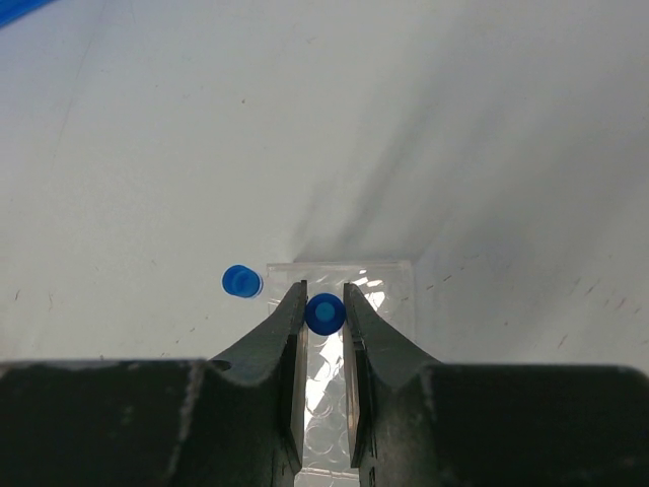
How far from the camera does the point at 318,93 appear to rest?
0.816 feet

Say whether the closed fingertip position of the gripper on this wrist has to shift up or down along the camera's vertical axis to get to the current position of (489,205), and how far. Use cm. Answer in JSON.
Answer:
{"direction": "up", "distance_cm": 3.9}

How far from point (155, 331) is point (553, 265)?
0.26 metres

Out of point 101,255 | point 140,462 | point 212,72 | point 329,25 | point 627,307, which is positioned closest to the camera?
point 140,462

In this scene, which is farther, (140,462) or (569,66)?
(569,66)

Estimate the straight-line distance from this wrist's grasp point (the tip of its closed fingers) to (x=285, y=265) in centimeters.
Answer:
10.6

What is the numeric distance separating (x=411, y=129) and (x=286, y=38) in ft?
0.35

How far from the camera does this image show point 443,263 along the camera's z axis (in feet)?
0.73

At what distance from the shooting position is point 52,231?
31.9 centimetres

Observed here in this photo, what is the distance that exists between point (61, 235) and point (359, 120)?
25.5 centimetres

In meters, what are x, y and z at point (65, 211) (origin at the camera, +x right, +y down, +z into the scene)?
(-0.212, -0.028, 0.315)

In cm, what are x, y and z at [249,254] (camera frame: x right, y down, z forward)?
(-5.2, 0.5, 26.1)

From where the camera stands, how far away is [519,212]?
21.0 centimetres

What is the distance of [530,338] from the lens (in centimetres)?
20.7

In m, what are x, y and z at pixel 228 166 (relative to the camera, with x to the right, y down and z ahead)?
(-0.068, -0.054, 0.268)

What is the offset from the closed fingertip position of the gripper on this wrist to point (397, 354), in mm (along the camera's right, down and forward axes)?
(15, 5, -69)

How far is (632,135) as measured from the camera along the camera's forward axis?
19.5 cm

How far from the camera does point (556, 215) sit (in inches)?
8.06

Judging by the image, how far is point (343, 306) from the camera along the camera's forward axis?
0.419 feet

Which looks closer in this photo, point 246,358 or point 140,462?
point 140,462

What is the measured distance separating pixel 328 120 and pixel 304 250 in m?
0.08

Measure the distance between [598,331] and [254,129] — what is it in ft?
0.76

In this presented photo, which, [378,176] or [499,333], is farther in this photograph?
[378,176]

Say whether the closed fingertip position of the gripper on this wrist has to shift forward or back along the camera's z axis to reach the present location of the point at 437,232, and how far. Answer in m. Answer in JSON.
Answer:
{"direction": "forward", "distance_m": 0.074}

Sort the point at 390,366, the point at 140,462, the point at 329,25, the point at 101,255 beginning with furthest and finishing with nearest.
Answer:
1. the point at 101,255
2. the point at 329,25
3. the point at 390,366
4. the point at 140,462

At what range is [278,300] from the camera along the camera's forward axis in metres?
0.25

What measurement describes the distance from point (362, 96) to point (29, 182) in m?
0.29
